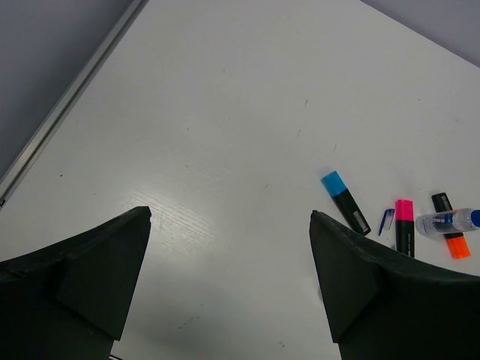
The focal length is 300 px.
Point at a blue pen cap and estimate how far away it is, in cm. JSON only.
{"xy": [332, 181], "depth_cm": 43.5}
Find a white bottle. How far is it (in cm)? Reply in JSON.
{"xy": [460, 220], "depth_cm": 39.1}
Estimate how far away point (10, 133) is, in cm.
38.0
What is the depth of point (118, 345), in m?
0.345
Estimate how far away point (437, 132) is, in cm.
51.8
